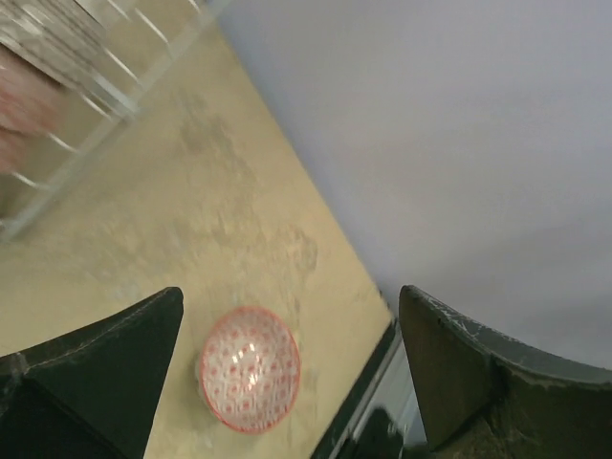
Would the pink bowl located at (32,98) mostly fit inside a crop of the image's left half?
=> yes
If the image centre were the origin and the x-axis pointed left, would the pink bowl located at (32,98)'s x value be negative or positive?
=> positive
